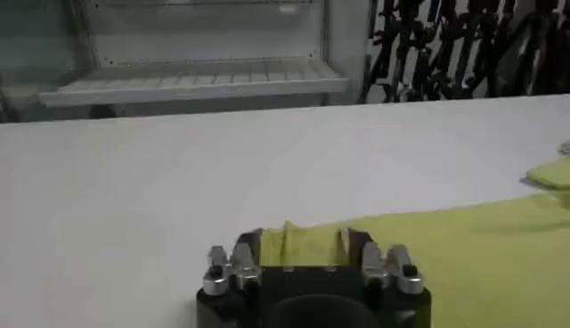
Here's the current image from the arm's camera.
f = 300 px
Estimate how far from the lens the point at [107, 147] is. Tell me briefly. Roughly 14.7 inches from the viewpoint.
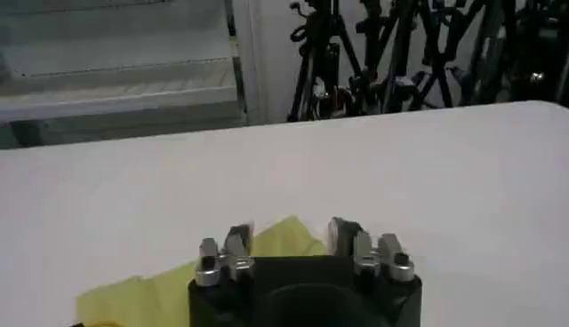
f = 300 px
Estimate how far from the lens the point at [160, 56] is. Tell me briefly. Roughly 42.3 inches from the viewpoint.
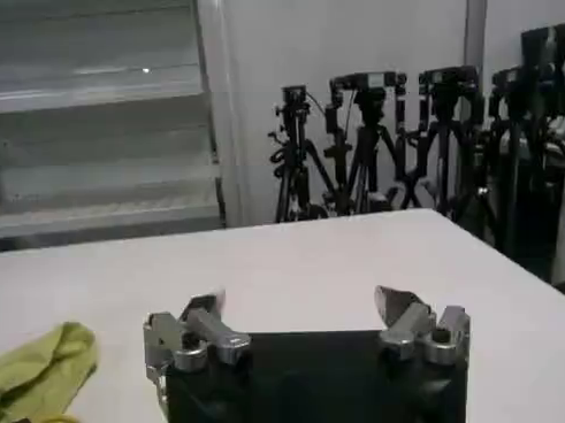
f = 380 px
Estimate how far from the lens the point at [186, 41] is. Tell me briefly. Roughly 57.8 inches from the viewpoint.
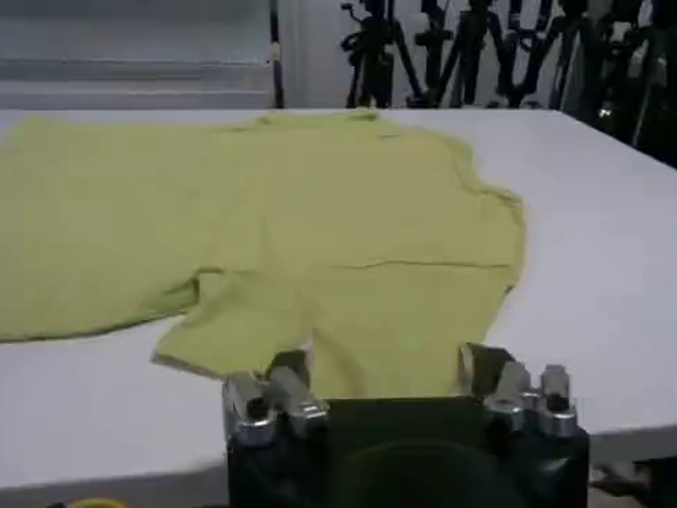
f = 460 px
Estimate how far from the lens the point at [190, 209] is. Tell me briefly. Roughly 15.2 inches from the viewpoint.
